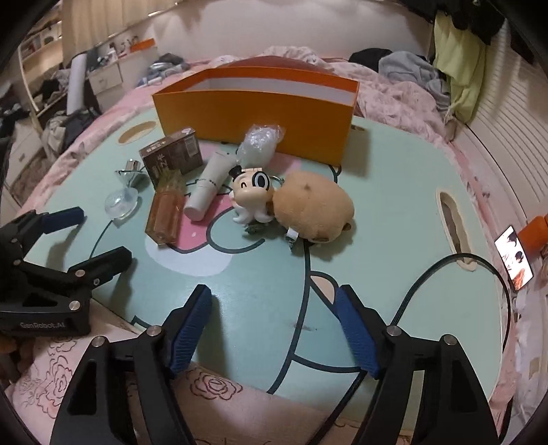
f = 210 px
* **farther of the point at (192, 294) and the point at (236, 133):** point at (236, 133)
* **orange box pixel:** (253, 113)
